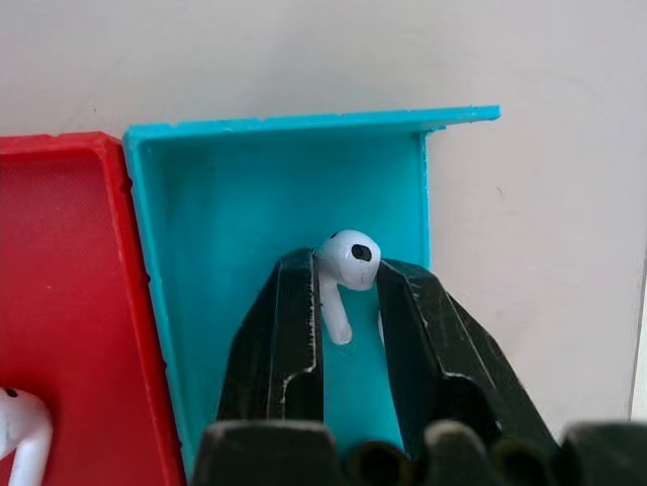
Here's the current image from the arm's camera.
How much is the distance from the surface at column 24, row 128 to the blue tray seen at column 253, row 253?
approximately 6.1 cm

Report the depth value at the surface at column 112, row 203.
approximately 7.9 cm

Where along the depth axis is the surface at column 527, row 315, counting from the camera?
approximately 14.8 cm

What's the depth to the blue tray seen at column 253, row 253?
approximately 10.8 cm

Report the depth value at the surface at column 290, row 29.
approximately 10.8 cm

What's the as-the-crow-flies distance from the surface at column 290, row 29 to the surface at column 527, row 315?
approximately 12.6 cm

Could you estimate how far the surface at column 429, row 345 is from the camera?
approximately 6.5 cm

